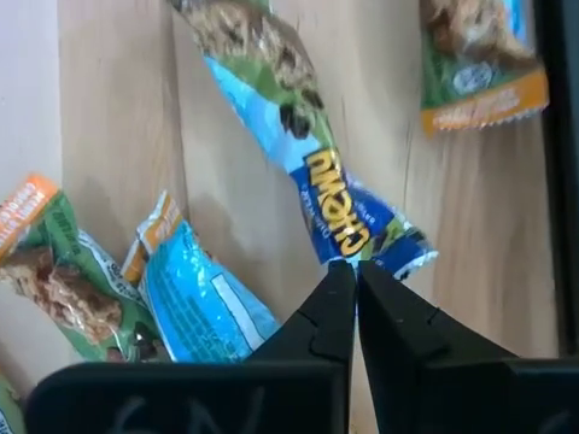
Q: distance between the blue bar located at 326,181 and the orange-ended bar located at 471,59? -> 5.7 cm
Please compute the straight-line distance between point 45,94 and the orange-brown bar located at 45,252. -> 6.9 cm
What's the distance from my viewpoint to the orange-brown bar located at 45,252? -> 13.5 cm
Tell me the distance from the camera to point 238,109. -> 12.8 cm
